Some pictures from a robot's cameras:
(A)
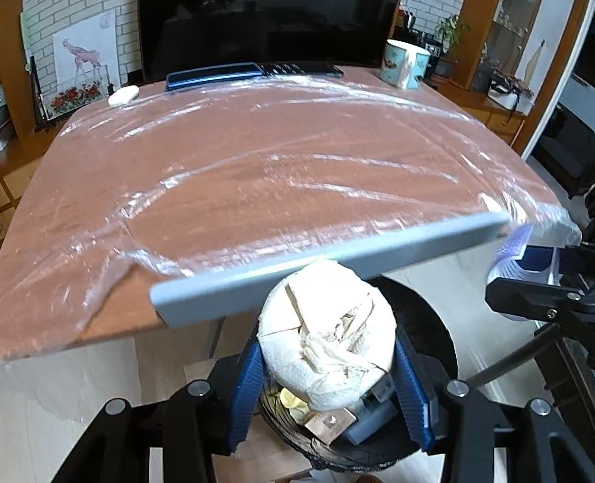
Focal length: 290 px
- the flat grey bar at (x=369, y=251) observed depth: 7.2 in
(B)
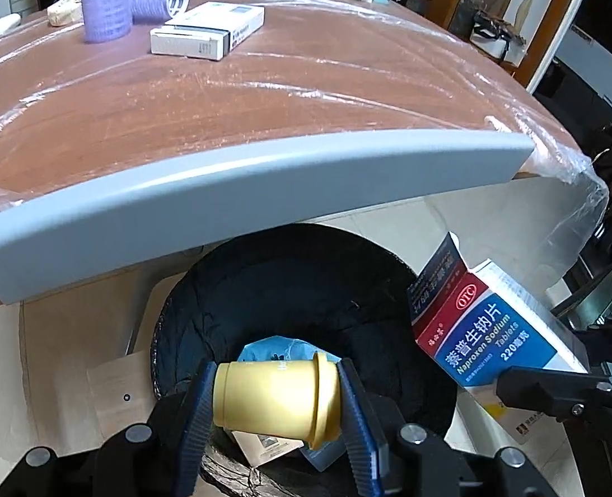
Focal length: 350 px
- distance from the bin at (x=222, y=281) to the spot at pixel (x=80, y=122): 7.1 in
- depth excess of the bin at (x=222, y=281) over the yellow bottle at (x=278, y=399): 7.2 in
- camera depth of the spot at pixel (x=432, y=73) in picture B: 10.0 in
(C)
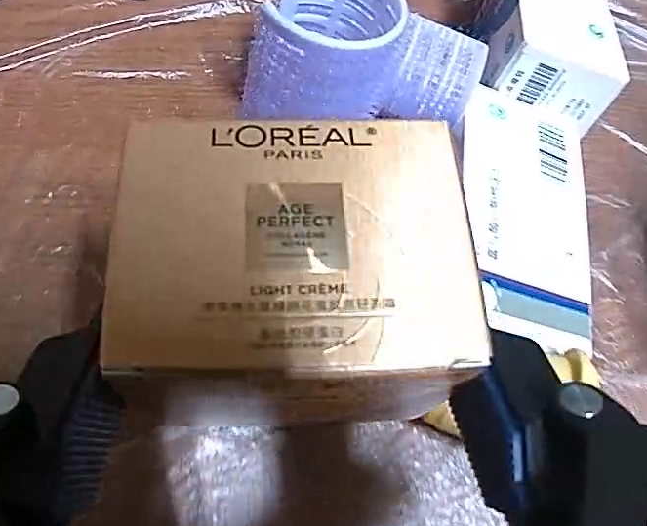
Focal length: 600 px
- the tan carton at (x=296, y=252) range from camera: 3.5 in
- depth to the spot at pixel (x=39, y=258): 6.2 in
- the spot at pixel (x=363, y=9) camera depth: 5.8 in
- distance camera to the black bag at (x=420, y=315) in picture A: 13.3 in
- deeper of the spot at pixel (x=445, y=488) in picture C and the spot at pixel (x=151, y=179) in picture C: the spot at pixel (x=445, y=488) in picture C
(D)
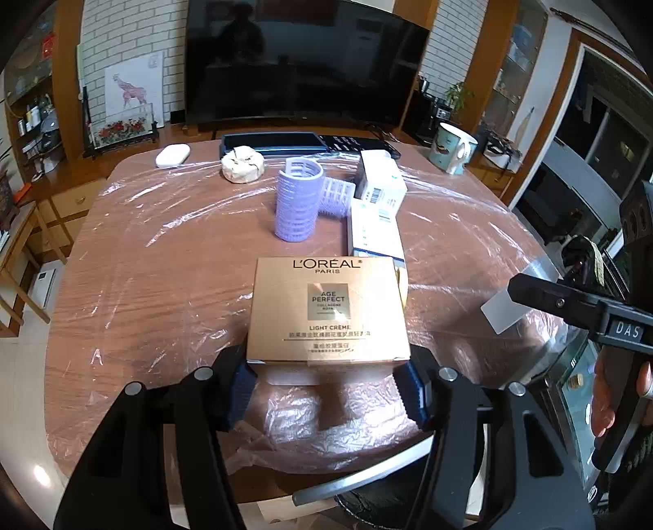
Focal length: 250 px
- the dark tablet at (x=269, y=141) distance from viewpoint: 13.3 in
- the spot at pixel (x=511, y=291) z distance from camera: 4.9 in
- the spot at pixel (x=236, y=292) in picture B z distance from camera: 12.0 in
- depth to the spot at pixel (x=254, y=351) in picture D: 3.1 in
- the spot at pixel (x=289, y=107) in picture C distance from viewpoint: 5.7 in
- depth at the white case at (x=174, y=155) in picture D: 11.3 in
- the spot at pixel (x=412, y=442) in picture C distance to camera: 6.4 in
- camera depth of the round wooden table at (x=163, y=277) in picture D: 7.2 in
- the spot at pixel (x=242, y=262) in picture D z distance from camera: 8.2 in
